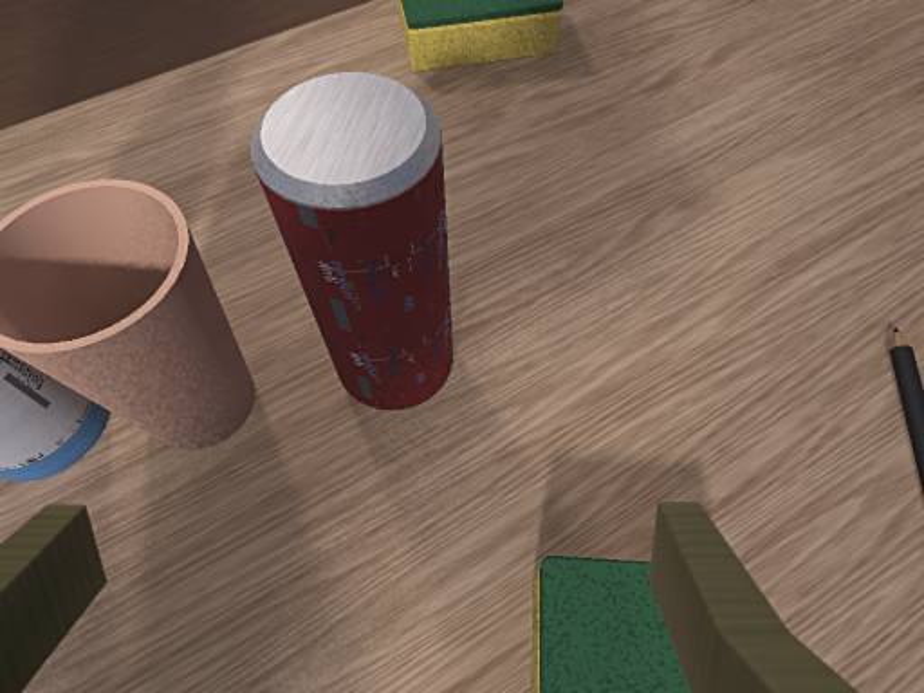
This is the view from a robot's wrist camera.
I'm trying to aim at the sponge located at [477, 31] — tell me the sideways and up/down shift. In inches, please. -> 0.8in to the right and 4.6in up to line up with the sponge located at [477, 31].
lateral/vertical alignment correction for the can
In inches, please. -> Move 0.4in to the left and 1.7in up to align with the can.
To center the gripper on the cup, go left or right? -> Left, no doubt.
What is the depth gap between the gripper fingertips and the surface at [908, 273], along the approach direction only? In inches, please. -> Close to 8.4in.
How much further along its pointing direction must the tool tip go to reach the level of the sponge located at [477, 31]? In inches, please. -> The sponge located at [477, 31]: 12.8in.
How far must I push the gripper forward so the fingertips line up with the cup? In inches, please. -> The cup: 5.2in.
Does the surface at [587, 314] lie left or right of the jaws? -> Confirmed: right.
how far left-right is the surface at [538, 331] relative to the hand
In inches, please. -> It's 1.9in to the right.
